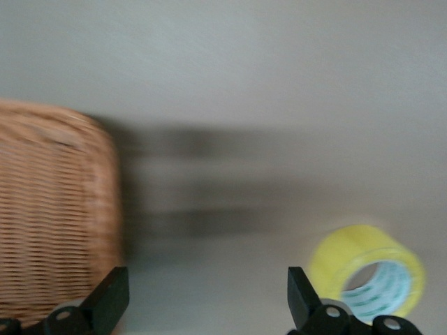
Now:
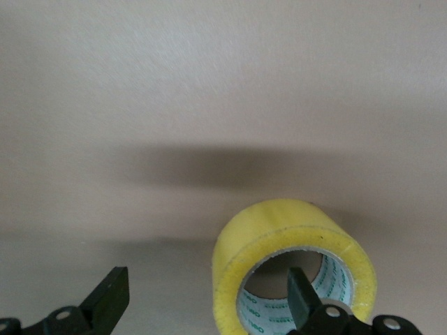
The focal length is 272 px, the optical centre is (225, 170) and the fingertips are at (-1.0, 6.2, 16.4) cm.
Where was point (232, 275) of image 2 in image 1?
[341, 281]
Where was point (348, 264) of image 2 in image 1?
[408, 268]
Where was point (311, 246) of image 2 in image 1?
[386, 259]
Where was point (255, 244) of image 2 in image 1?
[355, 260]
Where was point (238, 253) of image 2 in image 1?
[344, 267]
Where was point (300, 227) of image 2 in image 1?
[381, 248]
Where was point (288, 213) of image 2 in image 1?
[368, 238]
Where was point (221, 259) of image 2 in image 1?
[325, 269]
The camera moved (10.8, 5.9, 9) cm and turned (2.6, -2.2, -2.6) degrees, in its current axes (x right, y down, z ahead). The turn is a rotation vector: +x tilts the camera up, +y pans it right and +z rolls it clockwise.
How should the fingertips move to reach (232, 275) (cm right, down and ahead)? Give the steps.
In image 1: (341, 281)
Lens distortion: small
Without the rotation = (341, 281) rotated by (-2.6, 2.2, 2.6) degrees = (350, 303)
Shift in x = 350 - 232 = 118 px
Pixels from centre = 350 - 225 = 125 px
Depth = (focal length * move right - pixels from centre * move ahead) / shift = (272 * 10.8 - 125 * 9) / 118 = (2937.6 - 1125) / 118 = 1812.6 / 118 = 15.4 cm
Right of the camera = (x - centre x) * depth / focal length = (232 - 225) * 15.4 / 272 = 0.4 cm
Down from the camera = (y - centre y) * depth / focal length = (275 - 170) * 15.4 / 272 = 5.9 cm
Offset = (right, down, depth) - fingertips = (0.4, 5.9, 15.4) - (-1.0, 6.2, 16.4) = (1.4, -0.3, -1.0) cm
If I closed now, would that point be between the fingertips? yes
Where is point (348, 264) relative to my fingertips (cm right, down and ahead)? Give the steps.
In image 1: (408, 268)
Lens distortion: small
Without the rotation = (408, 268) rotated by (-2.6, 2.2, 2.6) degrees = (422, 294)
Shift in x = 422 - 348 = 74 px
Pixels from centre = 422 - 225 = 197 px
Depth = (focal length * move right - pixels from centre * move ahead) / shift = (272 * 10.8 - 197 * 9) / 74 = (2937.6 - 1773) / 74 = 1164.6 / 74 = 15.7 cm
Right of the camera = (x - centre x) * depth / focal length = (348 - 225) * 15.7 / 272 = 7.1 cm
Down from the camera = (y - centre y) * depth / focal length = (264 - 170) * 15.7 / 272 = 5.4 cm
Offset = (right, down, depth) - fingertips = (7.1, 5.4, 15.7) - (-1.0, 6.2, 16.4) = (8.1, -0.8, -0.7) cm
If I closed now, would that point be between the fingertips? no
